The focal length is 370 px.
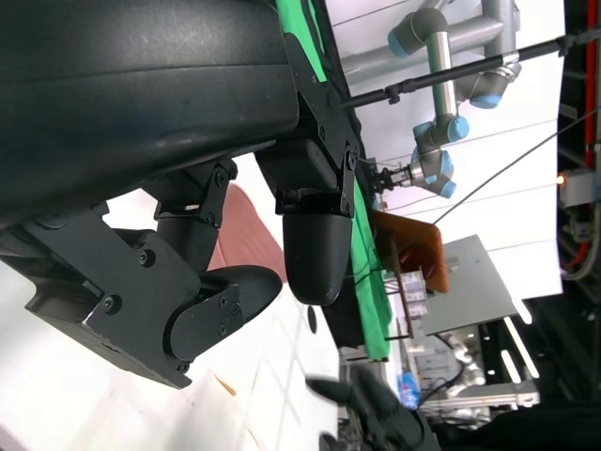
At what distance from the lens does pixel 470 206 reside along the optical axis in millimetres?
2329

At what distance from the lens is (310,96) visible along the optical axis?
4.47 inches

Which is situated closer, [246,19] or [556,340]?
[246,19]

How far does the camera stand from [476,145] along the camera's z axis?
7.020ft

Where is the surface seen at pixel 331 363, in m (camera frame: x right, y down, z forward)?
(0.057, 0.307, 0.830)

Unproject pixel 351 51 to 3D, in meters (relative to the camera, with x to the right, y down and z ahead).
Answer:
(0.251, -0.954, 2.026)

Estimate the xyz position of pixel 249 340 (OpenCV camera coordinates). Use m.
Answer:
(-0.072, 0.147, 0.476)

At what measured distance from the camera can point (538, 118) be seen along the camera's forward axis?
6.625 ft

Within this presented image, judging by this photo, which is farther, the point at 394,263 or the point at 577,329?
the point at 577,329

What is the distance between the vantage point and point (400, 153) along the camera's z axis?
2155 millimetres

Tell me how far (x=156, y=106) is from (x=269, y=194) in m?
0.630

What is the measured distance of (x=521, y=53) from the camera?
2.494ft

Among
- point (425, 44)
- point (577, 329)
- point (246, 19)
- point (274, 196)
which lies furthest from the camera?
point (577, 329)

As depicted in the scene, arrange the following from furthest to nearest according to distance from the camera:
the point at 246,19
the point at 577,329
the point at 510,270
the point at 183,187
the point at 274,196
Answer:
the point at 577,329, the point at 510,270, the point at 274,196, the point at 183,187, the point at 246,19

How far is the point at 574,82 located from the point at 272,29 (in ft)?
19.216

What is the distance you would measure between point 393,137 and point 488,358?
3.923 meters

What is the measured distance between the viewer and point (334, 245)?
0.134 m

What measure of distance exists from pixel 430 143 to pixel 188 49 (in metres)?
1.344

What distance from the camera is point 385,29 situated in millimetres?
1974

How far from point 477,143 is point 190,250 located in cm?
230.7

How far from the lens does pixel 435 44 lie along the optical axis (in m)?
1.261

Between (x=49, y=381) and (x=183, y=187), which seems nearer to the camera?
(x=183, y=187)

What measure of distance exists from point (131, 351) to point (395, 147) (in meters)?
2.182
